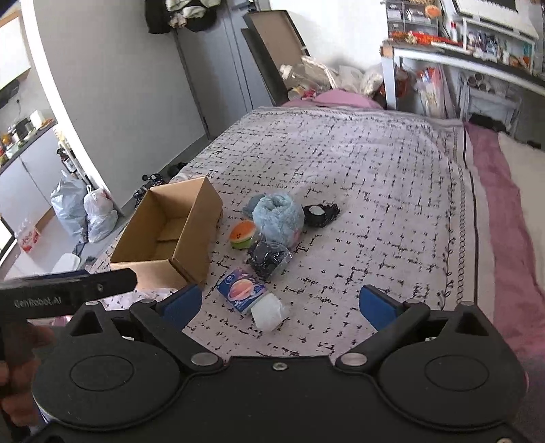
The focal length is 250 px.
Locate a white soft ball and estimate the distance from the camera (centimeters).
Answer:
(268, 312), 30.7 centimeters

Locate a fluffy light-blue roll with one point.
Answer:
(278, 216)

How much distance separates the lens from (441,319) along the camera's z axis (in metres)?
0.07

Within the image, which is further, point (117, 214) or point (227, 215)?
point (117, 214)

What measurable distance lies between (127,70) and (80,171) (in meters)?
0.70

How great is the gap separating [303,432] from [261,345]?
0.967 ft

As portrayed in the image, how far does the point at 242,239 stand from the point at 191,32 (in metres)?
1.60

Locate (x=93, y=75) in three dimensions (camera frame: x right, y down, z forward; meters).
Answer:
(-1.023, -0.817, 0.933)

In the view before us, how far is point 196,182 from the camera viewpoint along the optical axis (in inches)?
18.30

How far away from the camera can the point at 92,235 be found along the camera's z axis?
125.3 cm

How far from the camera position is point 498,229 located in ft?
1.08

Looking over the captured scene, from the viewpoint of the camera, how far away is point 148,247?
1.516ft

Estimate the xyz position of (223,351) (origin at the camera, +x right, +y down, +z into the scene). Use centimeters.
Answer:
(-7.5, 16.9, 30.3)

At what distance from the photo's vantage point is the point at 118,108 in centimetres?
116.6

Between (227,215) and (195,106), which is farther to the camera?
(195,106)

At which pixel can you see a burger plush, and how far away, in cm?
(243, 233), 42.3 cm

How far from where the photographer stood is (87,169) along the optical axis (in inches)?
47.26

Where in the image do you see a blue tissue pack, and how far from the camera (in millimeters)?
(240, 291), 347 millimeters

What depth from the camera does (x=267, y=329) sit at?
0.982ft

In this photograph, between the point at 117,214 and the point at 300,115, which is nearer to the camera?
the point at 300,115

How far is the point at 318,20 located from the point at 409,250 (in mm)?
1181
